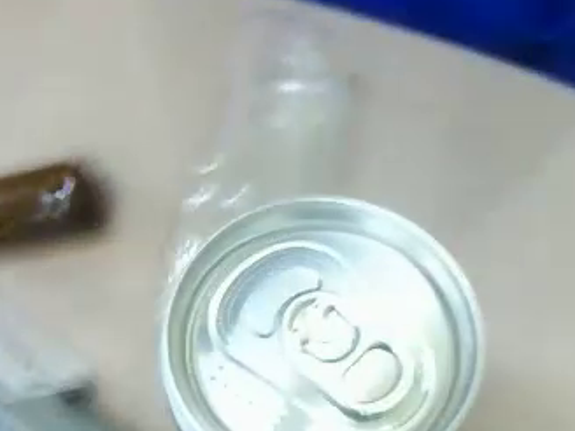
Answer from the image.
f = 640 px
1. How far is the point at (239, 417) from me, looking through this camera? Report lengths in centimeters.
The point at (239, 417) sits about 10.6 centimeters away.
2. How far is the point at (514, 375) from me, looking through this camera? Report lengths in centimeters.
The point at (514, 375) sits about 32.9 centimeters away.
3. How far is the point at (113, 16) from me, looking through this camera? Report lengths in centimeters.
The point at (113, 16) sits about 49.3 centimeters away.
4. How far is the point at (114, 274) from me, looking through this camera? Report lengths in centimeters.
The point at (114, 274) sits about 40.9 centimeters away.
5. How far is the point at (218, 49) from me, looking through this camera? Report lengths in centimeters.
The point at (218, 49) sits about 45.3 centimeters away.
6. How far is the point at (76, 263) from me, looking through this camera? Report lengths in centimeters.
The point at (76, 263) sits about 42.0 centimeters away.
